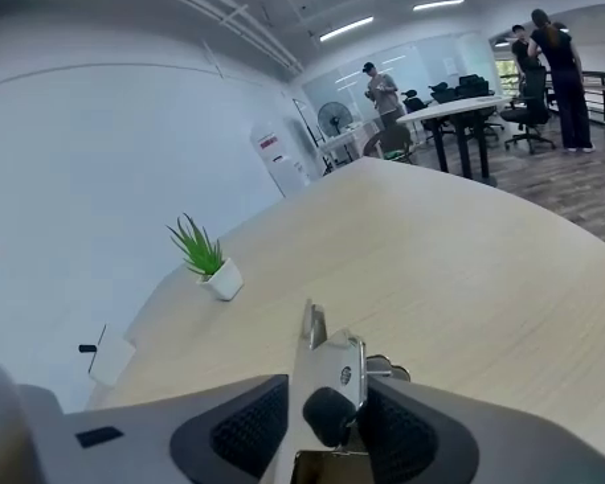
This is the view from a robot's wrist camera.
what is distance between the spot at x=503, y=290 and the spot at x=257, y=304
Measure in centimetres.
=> 24.6
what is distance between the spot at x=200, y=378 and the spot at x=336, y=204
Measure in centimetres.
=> 35.3
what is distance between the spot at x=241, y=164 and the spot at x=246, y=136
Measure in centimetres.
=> 53.2
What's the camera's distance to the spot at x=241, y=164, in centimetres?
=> 190.7
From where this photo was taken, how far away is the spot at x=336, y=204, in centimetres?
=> 38.6
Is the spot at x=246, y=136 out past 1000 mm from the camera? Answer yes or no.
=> Yes.
